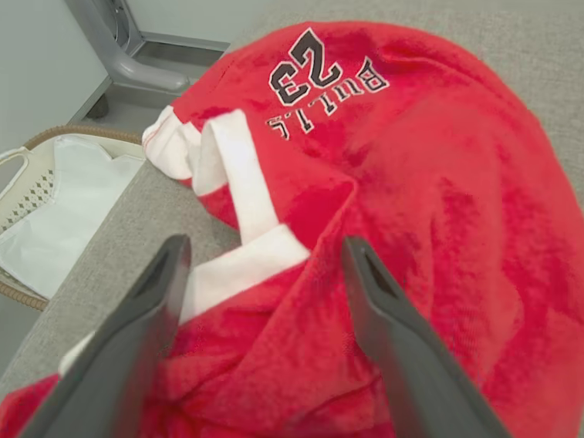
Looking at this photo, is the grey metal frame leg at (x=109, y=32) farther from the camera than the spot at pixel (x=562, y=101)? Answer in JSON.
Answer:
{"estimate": true}
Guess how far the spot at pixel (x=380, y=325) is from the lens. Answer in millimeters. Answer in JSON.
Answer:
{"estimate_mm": 79}
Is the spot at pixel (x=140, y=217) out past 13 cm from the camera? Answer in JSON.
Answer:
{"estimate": true}
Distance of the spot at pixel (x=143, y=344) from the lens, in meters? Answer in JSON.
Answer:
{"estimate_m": 0.07}
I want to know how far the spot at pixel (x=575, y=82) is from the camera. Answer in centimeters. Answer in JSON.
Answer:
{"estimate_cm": 20}
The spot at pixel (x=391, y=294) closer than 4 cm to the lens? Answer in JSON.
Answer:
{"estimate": false}
